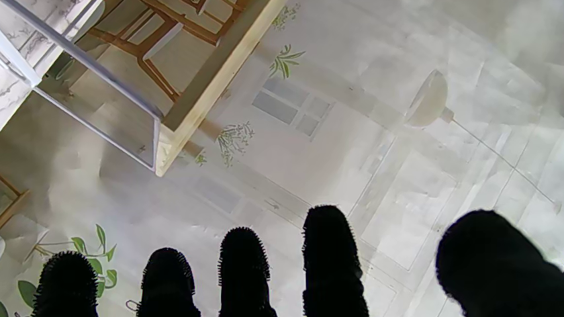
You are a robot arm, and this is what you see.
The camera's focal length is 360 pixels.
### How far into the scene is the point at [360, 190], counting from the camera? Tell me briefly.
The estimated depth of the point at [360, 190] from the camera is 73.1 centimetres.

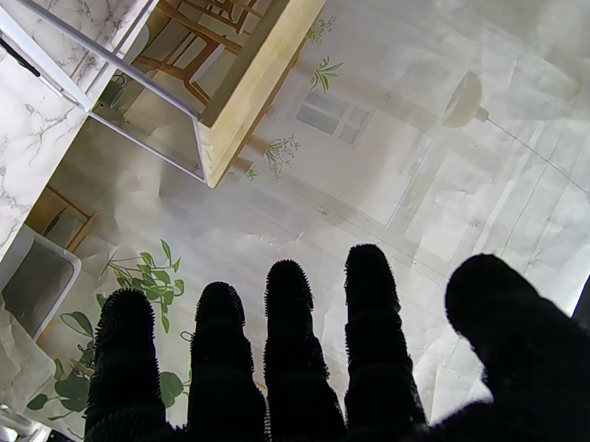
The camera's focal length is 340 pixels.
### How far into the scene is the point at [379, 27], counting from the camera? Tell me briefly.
The estimated depth of the point at [379, 27] from the camera is 74.6 centimetres.

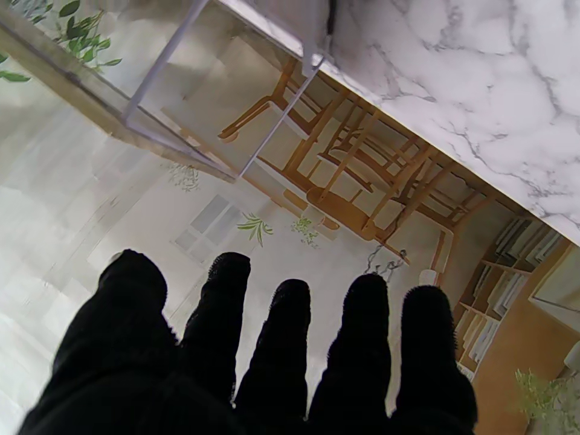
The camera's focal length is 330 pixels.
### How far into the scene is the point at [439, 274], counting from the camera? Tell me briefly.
The estimated depth of the point at [439, 274] from the camera is 73.5 centimetres.

